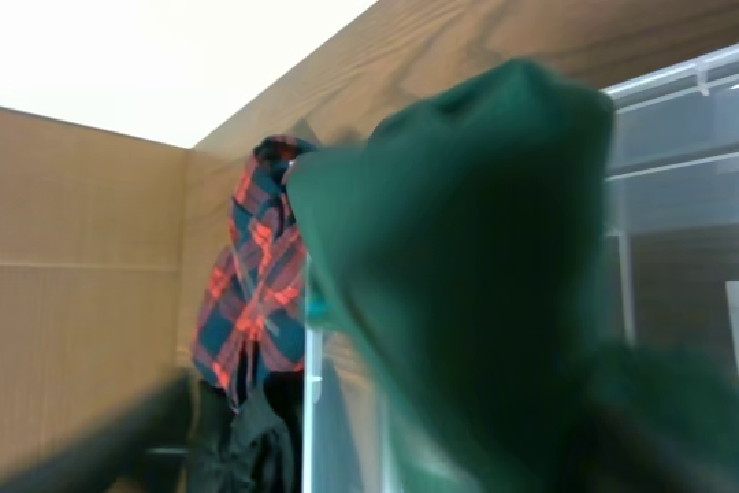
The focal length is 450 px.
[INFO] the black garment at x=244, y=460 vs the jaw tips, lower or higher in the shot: lower
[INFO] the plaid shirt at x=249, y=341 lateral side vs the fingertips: left
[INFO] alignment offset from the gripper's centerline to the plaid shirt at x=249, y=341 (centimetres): 12.2 to the left, 18.9 down
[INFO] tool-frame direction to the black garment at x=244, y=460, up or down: down
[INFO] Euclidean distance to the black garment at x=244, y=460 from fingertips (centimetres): 36.5
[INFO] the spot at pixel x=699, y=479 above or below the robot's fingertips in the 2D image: below
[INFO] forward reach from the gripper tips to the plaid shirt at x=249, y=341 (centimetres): 27.4
